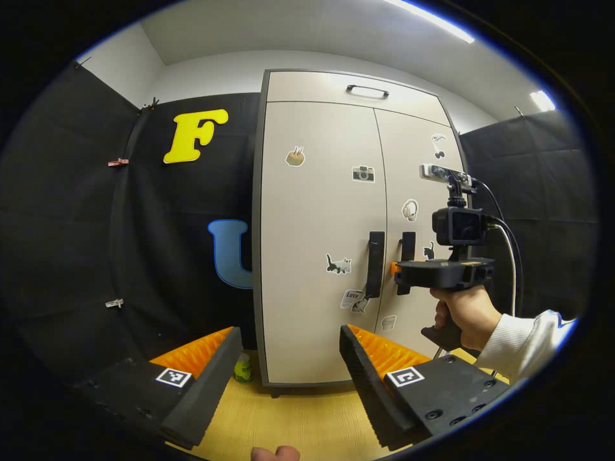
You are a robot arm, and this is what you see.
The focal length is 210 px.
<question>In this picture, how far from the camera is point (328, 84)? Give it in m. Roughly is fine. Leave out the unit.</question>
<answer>0.40</answer>
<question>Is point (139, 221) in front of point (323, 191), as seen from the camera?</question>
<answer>No.</answer>
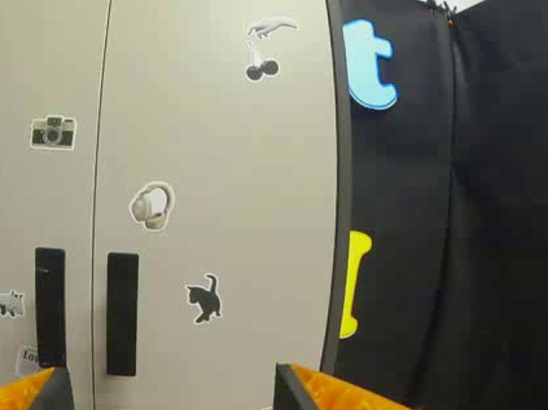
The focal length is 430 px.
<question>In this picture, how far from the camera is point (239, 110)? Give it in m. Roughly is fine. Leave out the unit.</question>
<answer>0.45</answer>
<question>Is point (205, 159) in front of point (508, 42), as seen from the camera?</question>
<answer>Yes.</answer>
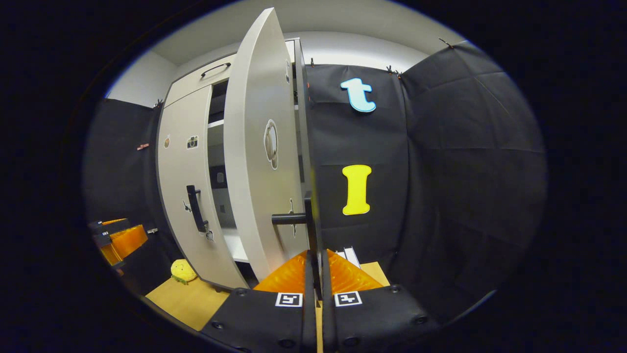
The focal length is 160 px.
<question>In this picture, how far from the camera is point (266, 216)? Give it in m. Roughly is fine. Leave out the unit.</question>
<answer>0.12</answer>
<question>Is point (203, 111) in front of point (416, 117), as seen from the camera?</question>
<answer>Yes.</answer>
